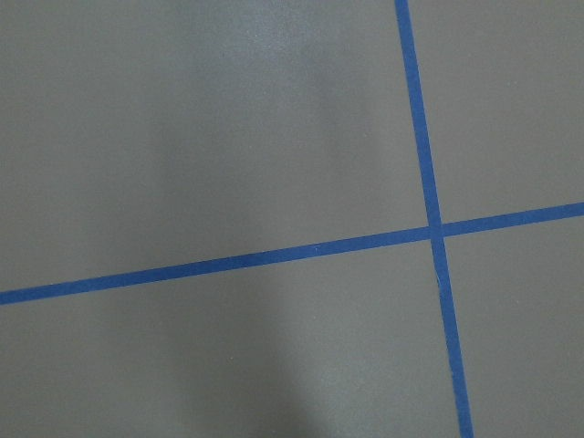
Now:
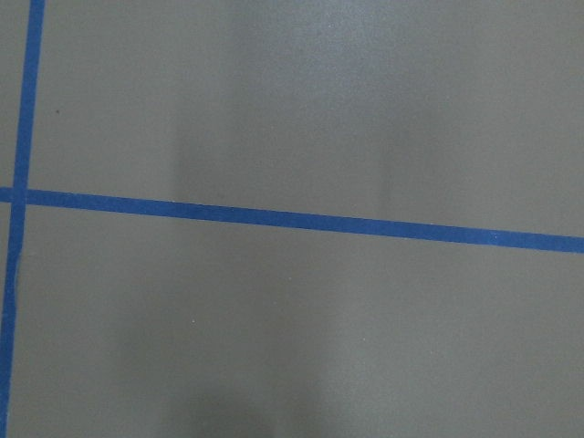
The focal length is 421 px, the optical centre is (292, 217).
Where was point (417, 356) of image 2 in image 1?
[281, 360]
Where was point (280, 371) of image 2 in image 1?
[174, 401]
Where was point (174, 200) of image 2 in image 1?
[54, 281]
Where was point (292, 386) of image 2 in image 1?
[186, 410]
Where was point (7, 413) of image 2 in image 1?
out of view
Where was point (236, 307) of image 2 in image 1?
[125, 356]
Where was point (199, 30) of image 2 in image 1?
[41, 140]
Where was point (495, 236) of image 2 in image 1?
[319, 248]
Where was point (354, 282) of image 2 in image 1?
[215, 312]
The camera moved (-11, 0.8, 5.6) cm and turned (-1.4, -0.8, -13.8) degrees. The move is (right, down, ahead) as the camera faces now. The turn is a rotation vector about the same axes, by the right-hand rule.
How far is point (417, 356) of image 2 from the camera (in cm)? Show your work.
Same point in image 1: (281, 360)
Lens distortion: small
Without the rotation = (281, 360) rotated by (1.4, 0.8, 13.8) degrees = (255, 343)
Shift in x = 255 - 417 = -162 px
Pixels from centre = 255 - 292 = -37 px
Depth = (focal length · move right - pixels from centre · move ahead) / shift = (421 · (-11) - (-37) · 5.6) / (-162) = (-4631 - (-207.2)) / (-162) = -4423.8 / (-162) = 27.3 cm
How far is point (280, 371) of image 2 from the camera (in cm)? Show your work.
Same point in image 1: (174, 401)
Lens distortion: small
Without the rotation = (174, 401) rotated by (1.4, 0.8, 13.8) degrees = (143, 356)
Shift in x = 143 - 280 = -137 px
Pixels from centre = 143 - 292 = -149 px
Depth = (focal length · move right - pixels from centre · move ahead) / shift = (421 · (-11) - (-149) · 5.6) / (-137) = (-4631 - (-834.4)) / (-137) = -3796.6 / (-137) = 27.7 cm
